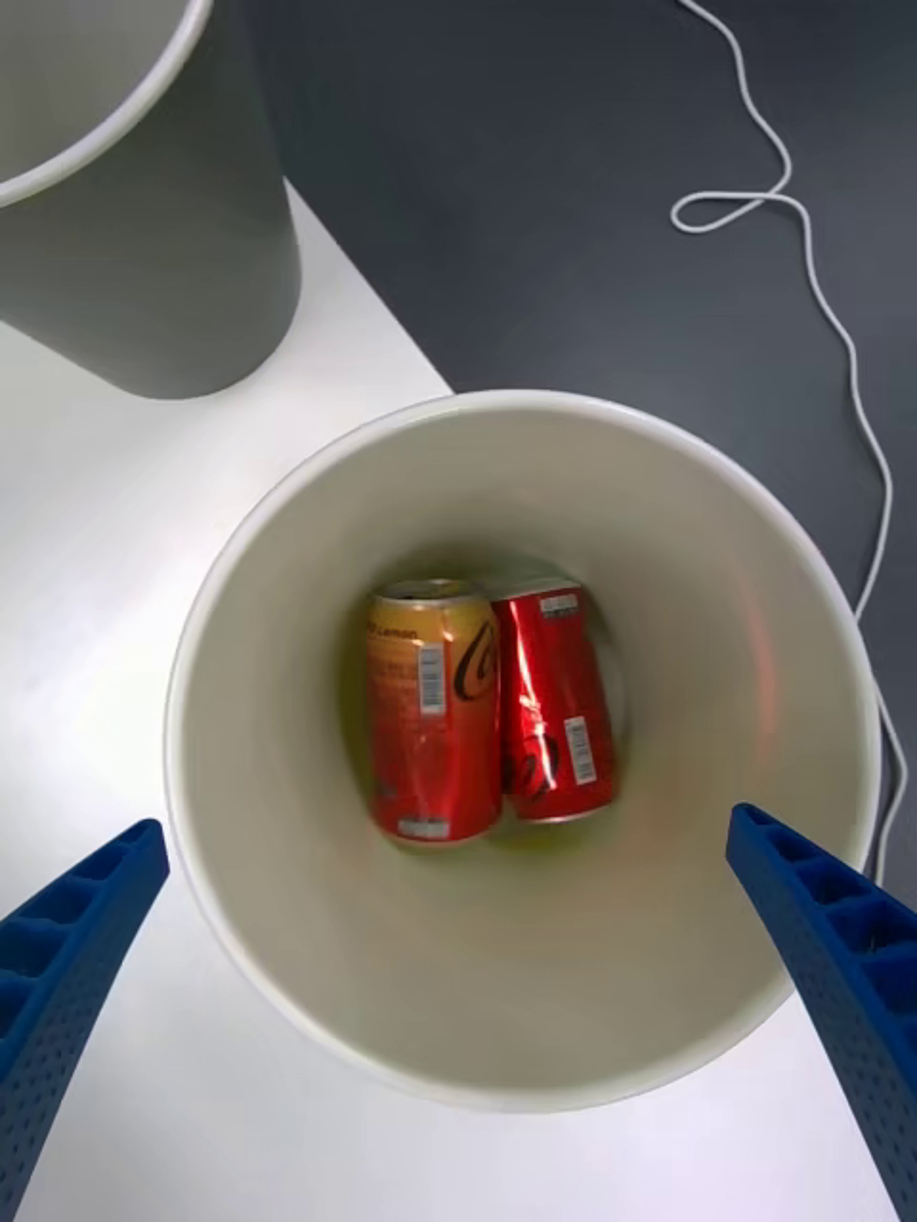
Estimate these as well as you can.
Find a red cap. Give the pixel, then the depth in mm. I'd need a view that shows the red cap, and this one doesn't.
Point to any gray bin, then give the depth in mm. (163, 287), 320 mm
